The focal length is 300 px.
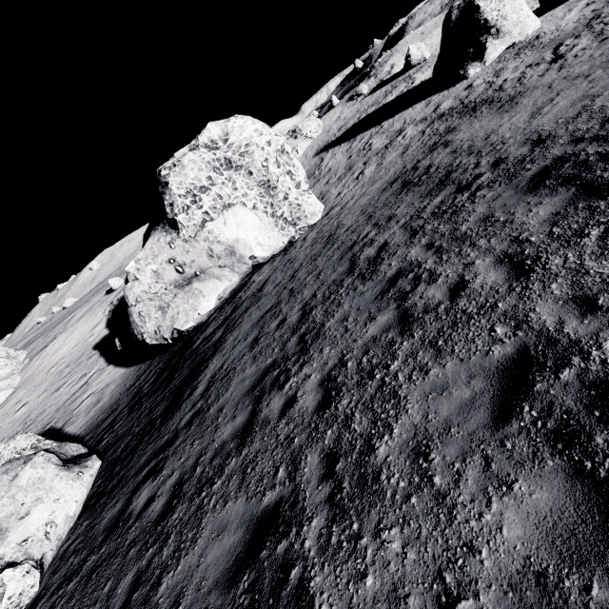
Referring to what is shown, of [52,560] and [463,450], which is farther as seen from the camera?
[52,560]

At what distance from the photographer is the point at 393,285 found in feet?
24.4

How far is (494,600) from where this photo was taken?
249cm

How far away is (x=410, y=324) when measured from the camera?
593cm

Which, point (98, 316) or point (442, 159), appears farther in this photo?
point (98, 316)

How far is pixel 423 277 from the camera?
688 centimetres

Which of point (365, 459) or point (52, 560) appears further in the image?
point (52, 560)

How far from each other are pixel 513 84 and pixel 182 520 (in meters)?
21.0

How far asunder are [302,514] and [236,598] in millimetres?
1225

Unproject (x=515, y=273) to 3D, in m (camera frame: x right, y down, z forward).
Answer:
(3.61, -0.53, 5.21)

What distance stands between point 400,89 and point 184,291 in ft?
93.3

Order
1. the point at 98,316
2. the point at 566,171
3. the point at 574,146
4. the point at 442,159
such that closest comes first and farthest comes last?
1. the point at 566,171
2. the point at 574,146
3. the point at 442,159
4. the point at 98,316

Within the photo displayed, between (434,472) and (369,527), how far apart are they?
0.98 meters

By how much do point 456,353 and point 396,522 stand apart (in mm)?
2492

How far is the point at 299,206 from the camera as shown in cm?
1670

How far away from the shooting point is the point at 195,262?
641 inches

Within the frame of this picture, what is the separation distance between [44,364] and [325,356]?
4959cm

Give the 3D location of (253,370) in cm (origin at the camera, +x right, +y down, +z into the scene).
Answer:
(-147, 192, 882)

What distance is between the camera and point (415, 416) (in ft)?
14.0

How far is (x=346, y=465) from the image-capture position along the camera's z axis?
4367 millimetres

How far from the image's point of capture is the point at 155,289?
56.7ft

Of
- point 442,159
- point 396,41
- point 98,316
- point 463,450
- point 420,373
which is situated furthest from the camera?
point 396,41

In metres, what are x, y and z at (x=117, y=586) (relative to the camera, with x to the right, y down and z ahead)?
(-3.36, 5.07, 5.47)
